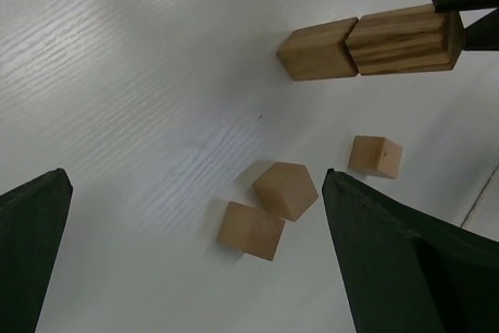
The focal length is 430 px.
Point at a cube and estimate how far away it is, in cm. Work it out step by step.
Location: (286, 190)
Edge pixels: (267, 170), (306, 209)
Apparent size = √((306 - 267)² + (209 - 170)²) = 55 px
True size ≈ 3.9 cm
Depth = focal length × true size / apparent size = 430 × 3.9 / 55 = 30.5 cm
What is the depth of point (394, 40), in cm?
25.1
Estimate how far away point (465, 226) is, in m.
0.495
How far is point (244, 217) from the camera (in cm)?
28.9
